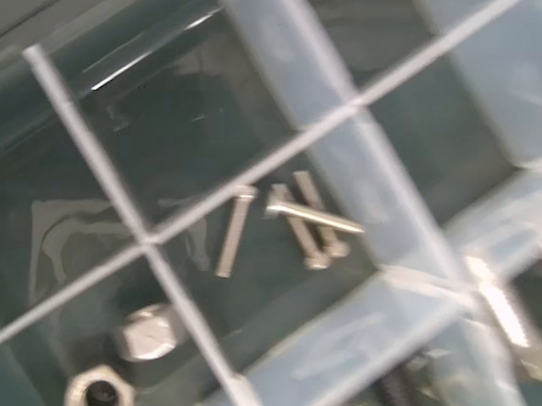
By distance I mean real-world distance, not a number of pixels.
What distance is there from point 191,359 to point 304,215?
69 millimetres

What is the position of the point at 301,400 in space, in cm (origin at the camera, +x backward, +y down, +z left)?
(-14.5, 5.5, -0.8)

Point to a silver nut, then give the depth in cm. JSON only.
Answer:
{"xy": [97, 401], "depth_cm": 17.3}

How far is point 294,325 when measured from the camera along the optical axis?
0.19m

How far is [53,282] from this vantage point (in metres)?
0.17

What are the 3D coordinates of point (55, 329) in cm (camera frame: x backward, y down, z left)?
(-17.2, 4.6, 8.4)

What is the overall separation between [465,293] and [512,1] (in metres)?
0.08

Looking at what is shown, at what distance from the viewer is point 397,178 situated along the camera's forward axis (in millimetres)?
150

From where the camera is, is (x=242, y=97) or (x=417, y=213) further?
(x=242, y=97)

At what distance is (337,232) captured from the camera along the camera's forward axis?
197 mm

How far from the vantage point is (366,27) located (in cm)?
20.2

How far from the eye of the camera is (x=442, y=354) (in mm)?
183

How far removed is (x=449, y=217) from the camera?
0.681 feet

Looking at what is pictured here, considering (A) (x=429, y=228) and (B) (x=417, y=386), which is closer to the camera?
(A) (x=429, y=228)

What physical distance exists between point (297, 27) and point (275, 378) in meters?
0.11

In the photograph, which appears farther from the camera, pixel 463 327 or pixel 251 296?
pixel 251 296

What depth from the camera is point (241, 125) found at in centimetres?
19.1

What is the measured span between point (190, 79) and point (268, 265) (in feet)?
0.25
